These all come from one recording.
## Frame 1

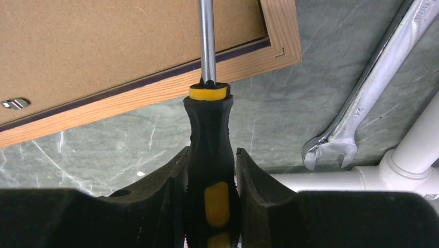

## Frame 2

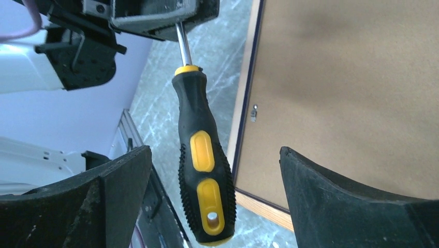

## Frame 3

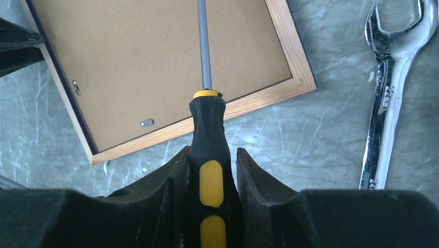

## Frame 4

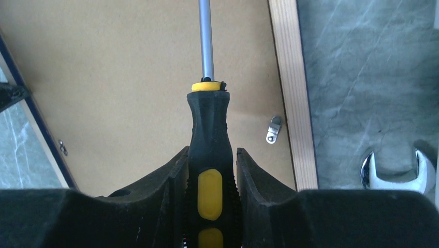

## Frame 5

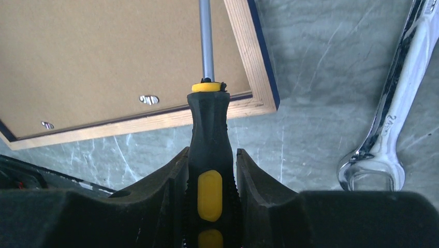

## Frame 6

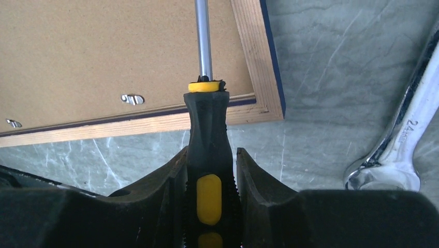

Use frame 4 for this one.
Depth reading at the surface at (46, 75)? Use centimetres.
About 25.6 cm
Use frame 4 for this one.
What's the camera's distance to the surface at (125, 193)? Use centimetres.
About 7.2 cm
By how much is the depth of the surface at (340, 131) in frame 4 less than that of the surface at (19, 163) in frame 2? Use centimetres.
17.7 cm
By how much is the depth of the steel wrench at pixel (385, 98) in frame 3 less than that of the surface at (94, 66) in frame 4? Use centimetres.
4.5 cm
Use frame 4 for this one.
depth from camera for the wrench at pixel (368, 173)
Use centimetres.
About 16.5 cm
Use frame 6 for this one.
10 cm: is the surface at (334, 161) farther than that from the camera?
Yes
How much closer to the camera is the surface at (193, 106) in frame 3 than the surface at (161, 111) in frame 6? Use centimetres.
5.4 cm
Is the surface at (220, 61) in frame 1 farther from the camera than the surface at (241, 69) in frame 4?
No
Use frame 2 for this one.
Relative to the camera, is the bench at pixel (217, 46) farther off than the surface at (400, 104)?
Yes
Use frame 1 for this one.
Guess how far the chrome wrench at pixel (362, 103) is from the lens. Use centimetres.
About 16.0 cm
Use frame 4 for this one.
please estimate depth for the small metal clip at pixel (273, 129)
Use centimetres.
About 18.3 cm
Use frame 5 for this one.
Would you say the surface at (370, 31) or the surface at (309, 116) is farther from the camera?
The surface at (309, 116)
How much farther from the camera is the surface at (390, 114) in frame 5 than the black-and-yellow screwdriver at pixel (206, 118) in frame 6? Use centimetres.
4.5 cm
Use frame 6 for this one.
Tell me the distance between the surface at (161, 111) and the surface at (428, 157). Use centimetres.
About 19.3 cm
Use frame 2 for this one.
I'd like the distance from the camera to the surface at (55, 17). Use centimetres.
About 21.9 cm
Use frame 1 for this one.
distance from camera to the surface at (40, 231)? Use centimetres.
About 3.0 cm
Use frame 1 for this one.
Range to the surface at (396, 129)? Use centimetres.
About 18.8 cm
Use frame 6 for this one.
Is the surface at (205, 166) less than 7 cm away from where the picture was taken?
No
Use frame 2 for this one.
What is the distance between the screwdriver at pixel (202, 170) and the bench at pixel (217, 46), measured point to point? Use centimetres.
About 32.3 cm
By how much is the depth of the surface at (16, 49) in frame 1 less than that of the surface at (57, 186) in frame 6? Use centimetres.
22.0 cm
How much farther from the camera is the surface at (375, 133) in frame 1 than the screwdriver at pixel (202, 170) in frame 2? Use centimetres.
7.6 cm
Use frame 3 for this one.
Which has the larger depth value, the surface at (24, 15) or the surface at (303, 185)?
The surface at (24, 15)
